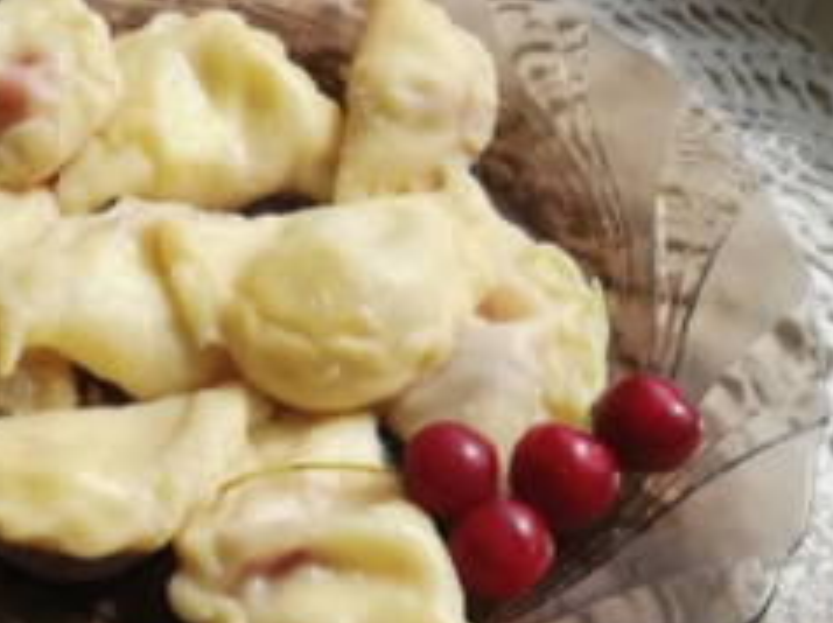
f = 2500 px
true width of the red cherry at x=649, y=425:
0.9 inches
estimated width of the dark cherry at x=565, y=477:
0.9 inches
